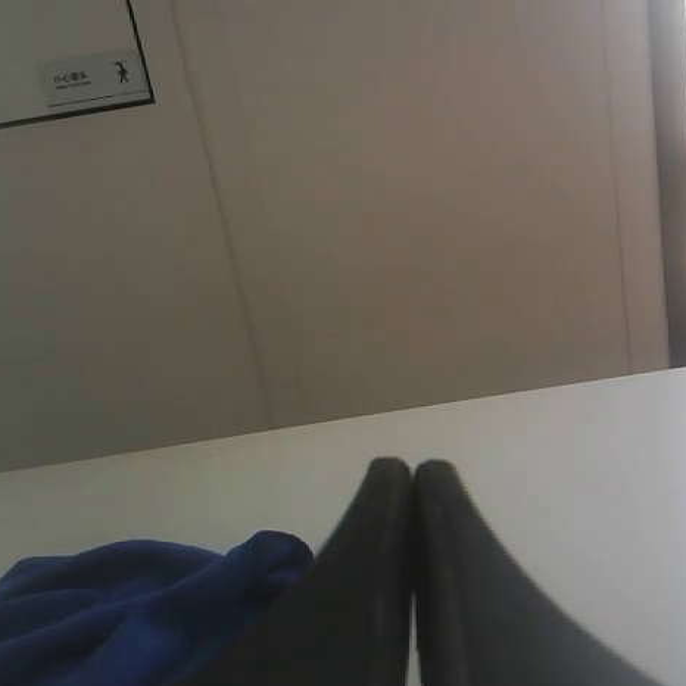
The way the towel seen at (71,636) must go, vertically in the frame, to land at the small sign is up.
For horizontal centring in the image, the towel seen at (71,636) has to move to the right.
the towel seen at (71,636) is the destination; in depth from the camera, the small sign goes closer
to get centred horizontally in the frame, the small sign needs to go right.
